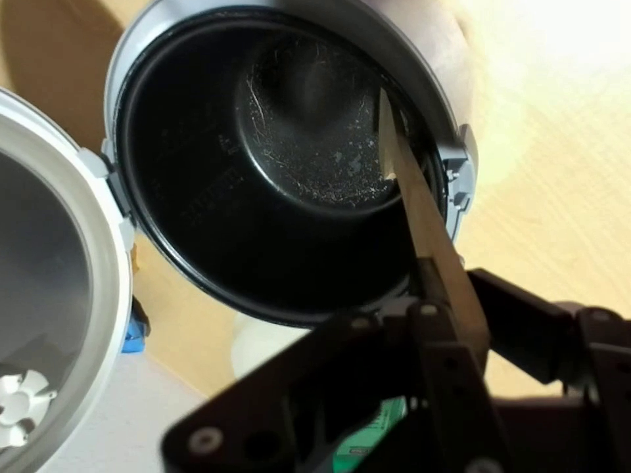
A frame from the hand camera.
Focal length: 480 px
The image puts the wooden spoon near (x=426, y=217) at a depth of 184mm.
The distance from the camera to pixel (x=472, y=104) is 471mm.
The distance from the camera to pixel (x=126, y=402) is 815mm.
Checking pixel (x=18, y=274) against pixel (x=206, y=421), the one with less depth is pixel (x=206, y=421).
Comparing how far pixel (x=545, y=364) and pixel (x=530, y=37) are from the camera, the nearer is pixel (x=545, y=364).
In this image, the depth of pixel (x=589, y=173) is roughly 468mm.
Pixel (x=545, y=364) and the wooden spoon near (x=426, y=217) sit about 96mm from each other.
